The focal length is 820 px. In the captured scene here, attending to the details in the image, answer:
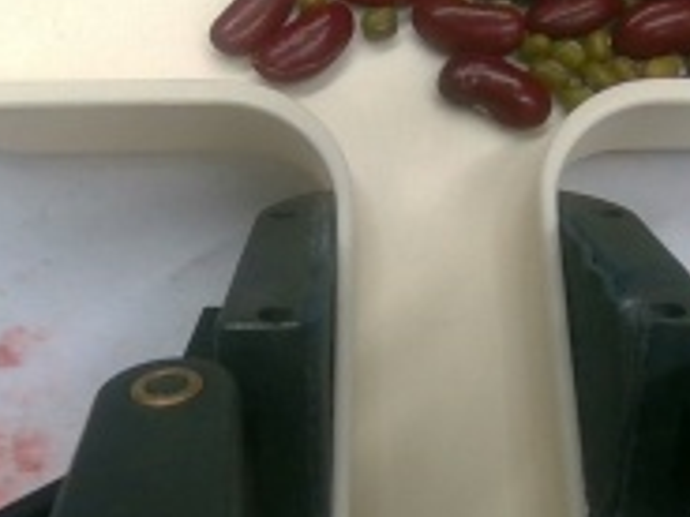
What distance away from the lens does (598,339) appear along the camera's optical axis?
0.078 meters

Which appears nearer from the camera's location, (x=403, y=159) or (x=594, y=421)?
(x=594, y=421)

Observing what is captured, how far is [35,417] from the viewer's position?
113 millimetres

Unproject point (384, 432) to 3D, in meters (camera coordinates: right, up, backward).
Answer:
(0.005, -0.021, -0.097)

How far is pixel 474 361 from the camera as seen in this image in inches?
3.92

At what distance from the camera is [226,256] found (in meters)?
0.116

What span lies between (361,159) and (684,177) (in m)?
0.047

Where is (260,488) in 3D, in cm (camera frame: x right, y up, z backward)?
(-0.8, -2.1, -7.4)

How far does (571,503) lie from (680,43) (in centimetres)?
6.4

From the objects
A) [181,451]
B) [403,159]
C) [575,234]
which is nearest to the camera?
[181,451]

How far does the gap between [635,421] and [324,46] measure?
0.065m

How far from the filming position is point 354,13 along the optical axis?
0.383 ft

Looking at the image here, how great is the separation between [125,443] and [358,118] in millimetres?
62

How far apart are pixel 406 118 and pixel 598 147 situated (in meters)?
0.026

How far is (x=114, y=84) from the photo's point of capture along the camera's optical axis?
0.306 ft

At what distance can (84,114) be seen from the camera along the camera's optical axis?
0.097 meters

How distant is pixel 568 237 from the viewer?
0.284 feet

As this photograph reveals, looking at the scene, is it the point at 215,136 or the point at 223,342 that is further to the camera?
the point at 215,136

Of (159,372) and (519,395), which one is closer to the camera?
(159,372)

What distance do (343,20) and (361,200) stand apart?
2.5 centimetres

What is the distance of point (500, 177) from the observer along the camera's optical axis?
10.8cm

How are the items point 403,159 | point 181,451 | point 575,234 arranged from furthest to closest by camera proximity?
point 403,159 > point 575,234 > point 181,451

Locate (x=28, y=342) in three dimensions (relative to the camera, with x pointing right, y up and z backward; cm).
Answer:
(-4.4, -1.2, -11.6)
